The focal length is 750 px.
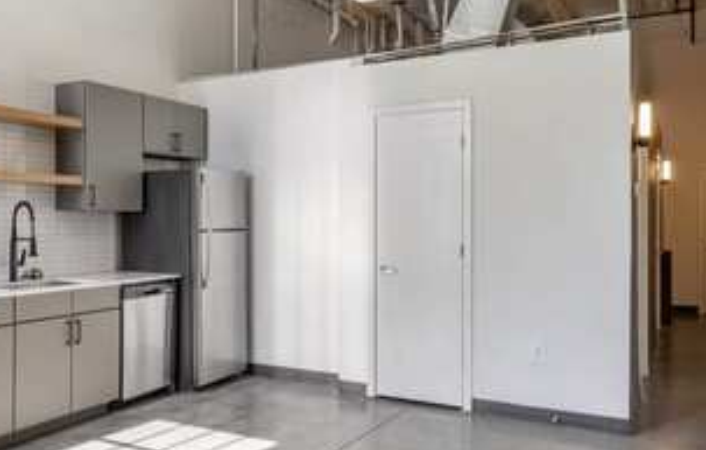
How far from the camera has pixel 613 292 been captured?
16.8 ft

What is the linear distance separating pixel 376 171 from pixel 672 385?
3.08 metres

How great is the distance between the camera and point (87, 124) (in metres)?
4.98

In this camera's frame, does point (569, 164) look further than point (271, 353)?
No

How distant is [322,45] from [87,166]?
4.73 metres

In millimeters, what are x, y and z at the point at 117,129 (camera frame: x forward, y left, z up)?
(5281, 1723, 700)

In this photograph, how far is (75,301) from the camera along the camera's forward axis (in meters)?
4.52

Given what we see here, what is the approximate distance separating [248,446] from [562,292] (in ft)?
7.49

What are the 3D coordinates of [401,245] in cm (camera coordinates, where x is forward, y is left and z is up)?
(568, -32, -15)

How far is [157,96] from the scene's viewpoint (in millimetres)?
6019

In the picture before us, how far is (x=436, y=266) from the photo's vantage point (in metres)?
5.56

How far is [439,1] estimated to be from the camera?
9526mm

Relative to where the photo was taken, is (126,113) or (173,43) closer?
(126,113)

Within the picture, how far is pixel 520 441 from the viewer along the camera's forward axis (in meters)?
4.82

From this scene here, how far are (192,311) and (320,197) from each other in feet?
4.47

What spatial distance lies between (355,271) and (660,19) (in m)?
7.91

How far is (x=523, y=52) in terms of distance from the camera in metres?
5.36

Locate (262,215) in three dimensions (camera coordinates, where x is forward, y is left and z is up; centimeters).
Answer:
(621, 77, 8)

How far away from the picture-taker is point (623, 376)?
511cm

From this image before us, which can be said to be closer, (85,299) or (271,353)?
(85,299)

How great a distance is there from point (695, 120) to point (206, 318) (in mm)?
8547
